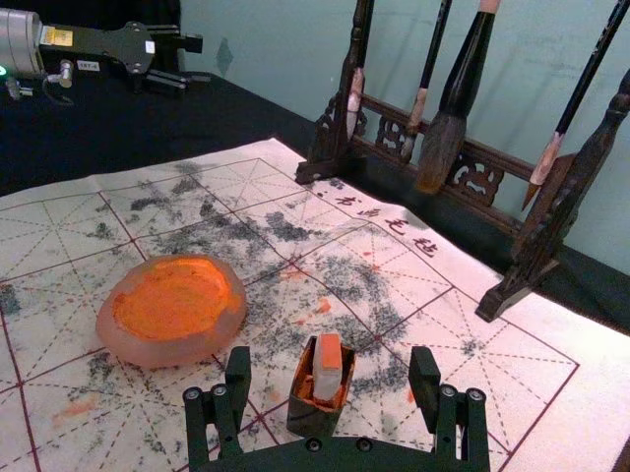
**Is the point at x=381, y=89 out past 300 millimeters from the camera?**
yes

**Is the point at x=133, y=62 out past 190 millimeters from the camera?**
yes

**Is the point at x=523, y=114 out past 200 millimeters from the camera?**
yes

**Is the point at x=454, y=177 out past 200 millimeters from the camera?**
yes

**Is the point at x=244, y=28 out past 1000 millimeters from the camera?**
no

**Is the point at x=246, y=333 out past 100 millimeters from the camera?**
yes

